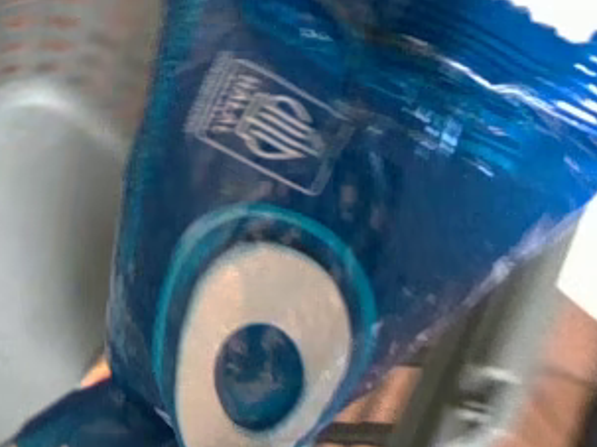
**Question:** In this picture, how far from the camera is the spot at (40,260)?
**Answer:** 0.398 metres from the camera.

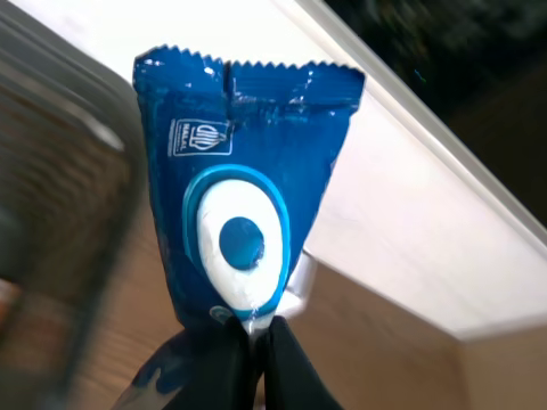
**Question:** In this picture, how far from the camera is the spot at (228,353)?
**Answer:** 0.073 metres from the camera.

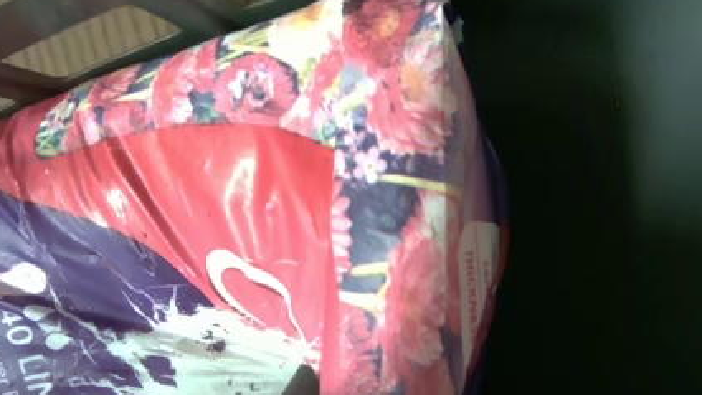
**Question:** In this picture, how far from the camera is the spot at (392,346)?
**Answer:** 0.063 metres from the camera.

